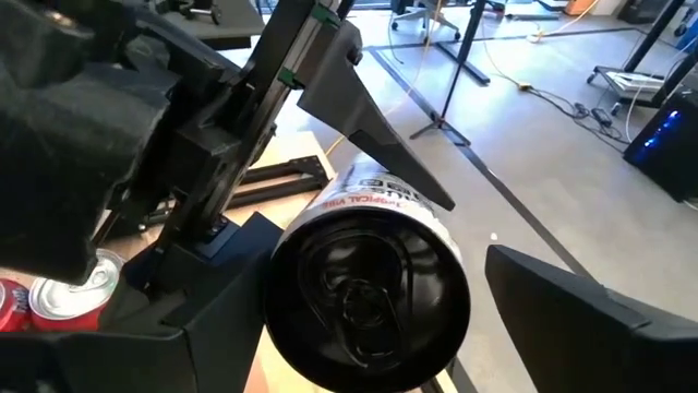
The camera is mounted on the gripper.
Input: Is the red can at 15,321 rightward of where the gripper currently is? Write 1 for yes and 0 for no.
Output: 0
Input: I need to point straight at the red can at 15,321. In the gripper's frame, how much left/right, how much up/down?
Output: Move 234 mm to the left and 102 mm down.
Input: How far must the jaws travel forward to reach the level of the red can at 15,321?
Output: I'd say 90 mm.
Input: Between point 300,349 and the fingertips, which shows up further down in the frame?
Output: Point 300,349 is further down in the frame.
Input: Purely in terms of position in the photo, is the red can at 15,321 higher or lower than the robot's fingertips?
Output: The red can at 15,321 is lower in the photo.
